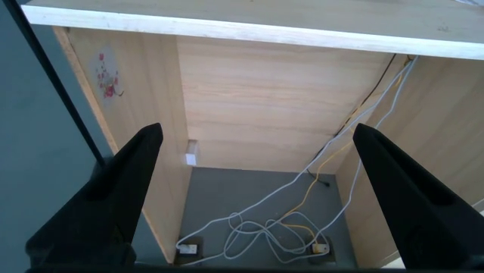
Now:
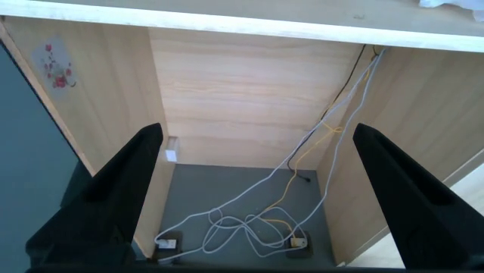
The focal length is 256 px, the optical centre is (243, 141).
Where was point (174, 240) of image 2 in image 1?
[195, 245]
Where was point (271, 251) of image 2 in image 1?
[293, 257]
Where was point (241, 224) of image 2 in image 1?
[262, 229]
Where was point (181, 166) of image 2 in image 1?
[200, 169]
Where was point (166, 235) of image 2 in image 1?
[187, 240]
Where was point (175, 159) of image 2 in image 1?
[195, 162]
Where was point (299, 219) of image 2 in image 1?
[321, 225]
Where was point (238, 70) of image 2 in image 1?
[264, 74]
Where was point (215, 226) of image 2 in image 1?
[235, 231]
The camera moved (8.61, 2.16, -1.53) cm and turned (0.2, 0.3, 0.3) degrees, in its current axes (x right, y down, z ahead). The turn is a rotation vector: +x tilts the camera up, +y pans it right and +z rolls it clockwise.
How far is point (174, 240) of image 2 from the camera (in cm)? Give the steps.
Same point in image 1: (195, 245)
Lens distortion: small
With the camera's turn undone = (195, 245) rotated by (-0.2, -0.3, -0.3) degrees = (194, 246)
Shift in x = 194 - 174 = 20 px
Pixels from centre = 194 - 243 = -49 px
Depth = (focal length * move right - pixels from centre * move ahead) / shift = (256 * 8.61 - (-49) * (-1.53)) / 20 = (2204.16 - 74.97) / 20 = 2129.19 / 20 = 106.5 cm
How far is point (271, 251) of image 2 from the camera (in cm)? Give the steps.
Same point in image 1: (293, 257)
Lens distortion: small
With the camera's turn undone = (293, 257) rotated by (-0.2, -0.3, -0.3) degrees = (292, 258)
Shift in x = 292 - 271 = 21 px
Pixels from centre = 292 - 243 = 49 px
Depth = (focal length * move right - pixels from centre * move ahead) / shift = (256 * 8.61 - 49 * (-1.53)) / 21 = (2204.16 - (-74.97)) / 21 = 2279.13 / 21 = 108.5 cm
